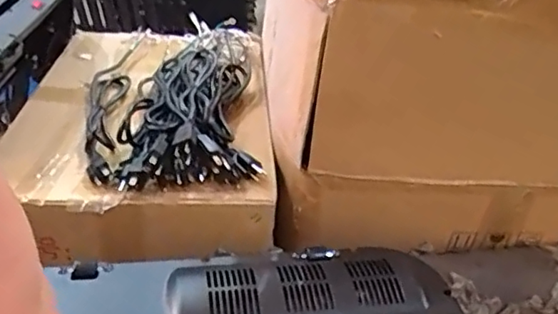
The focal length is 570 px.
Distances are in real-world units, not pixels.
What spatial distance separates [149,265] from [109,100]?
14.61 inches

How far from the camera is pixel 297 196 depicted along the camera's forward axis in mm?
693

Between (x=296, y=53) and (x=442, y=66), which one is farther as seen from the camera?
(x=296, y=53)

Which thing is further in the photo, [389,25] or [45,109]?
[45,109]

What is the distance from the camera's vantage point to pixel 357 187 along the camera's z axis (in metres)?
0.67

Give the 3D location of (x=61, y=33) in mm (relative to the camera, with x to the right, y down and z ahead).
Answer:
(-394, -222, 1033)

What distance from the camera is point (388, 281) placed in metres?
0.56

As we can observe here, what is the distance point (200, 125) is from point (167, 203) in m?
0.11

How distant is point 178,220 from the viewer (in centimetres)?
64.0

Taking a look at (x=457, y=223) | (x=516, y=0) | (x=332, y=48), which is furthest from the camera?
(x=457, y=223)

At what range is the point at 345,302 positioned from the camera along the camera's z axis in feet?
1.78

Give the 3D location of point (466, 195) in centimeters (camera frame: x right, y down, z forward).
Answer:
(22.5, 4.7, 67.9)

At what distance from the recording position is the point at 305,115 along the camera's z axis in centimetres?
63.7

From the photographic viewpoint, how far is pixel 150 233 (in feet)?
2.10

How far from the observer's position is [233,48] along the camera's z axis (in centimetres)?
101.2

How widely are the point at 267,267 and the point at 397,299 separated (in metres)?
0.13

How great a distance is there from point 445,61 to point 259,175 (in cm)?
24.8

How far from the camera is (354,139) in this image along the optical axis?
26.61 inches

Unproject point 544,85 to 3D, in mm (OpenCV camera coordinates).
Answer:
(280, -75, 595)

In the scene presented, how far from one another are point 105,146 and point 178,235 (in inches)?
6.39

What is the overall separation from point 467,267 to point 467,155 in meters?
0.15

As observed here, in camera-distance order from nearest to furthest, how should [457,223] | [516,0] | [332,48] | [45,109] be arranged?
[516,0] < [332,48] < [457,223] < [45,109]

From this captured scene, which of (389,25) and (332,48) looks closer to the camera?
(389,25)
